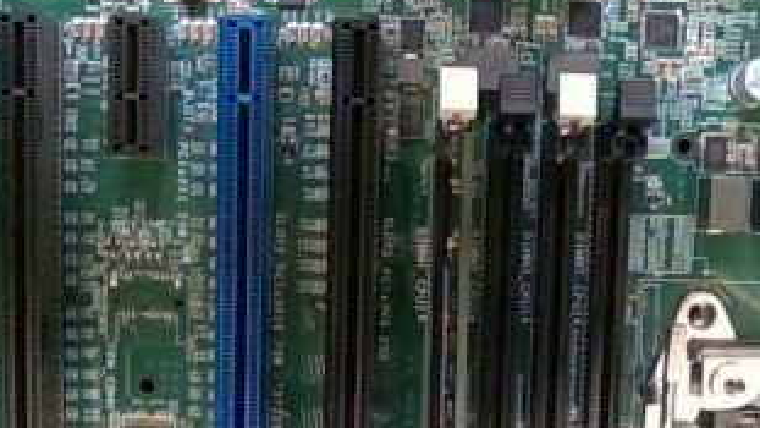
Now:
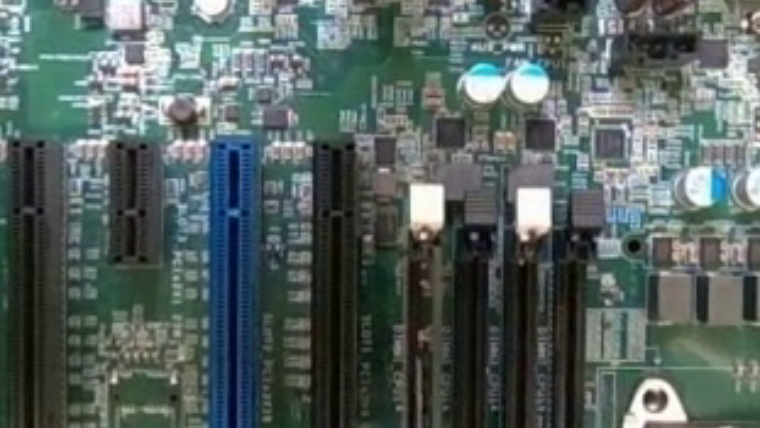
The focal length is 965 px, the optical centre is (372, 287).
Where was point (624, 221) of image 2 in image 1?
[674, 118]
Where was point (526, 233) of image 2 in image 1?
[568, 125]
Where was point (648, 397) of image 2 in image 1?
[694, 312]
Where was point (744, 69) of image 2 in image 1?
out of view
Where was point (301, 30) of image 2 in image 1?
out of view
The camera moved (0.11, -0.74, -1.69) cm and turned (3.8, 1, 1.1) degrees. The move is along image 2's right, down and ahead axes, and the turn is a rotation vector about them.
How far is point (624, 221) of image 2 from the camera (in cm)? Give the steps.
Match in image 1: (674, 118)
Lens distortion: small
Corrected for the turn = (674, 118) rotated by (-3.8, -1, -1.1) degrees = (650, 179)
Parallax in y = 179 − 221 = -42 px
Pixels from centre = 179 − 287 = -108 px
Depth = (focal length × move down − pixels from centre × move ahead) ÷ parallax = (965 × (-0.74) − (-108) × (-1.69)) ÷ (-42) = (-714.1 − 182.52) ÷ (-42) = -896.62 ÷ (-42) = 21.3 cm
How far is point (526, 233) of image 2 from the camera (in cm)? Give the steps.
Match in image 1: (568, 125)
Lens distortion: small
Corrected for the turn = (568, 125) rotated by (-3.8, -1, -1.1) degrees = (546, 187)
Parallax in y = 187 − 233 = -46 px
Pixels from centre = 187 − 287 = -100 px
Depth = (focal length × move down − pixels from centre × move ahead) ÷ parallax = (965 × (-0.74) − (-100) × (-1.69)) ÷ (-46) = (-714.1 − 169) ÷ (-46) = -883.1 ÷ (-46) = 19.2 cm
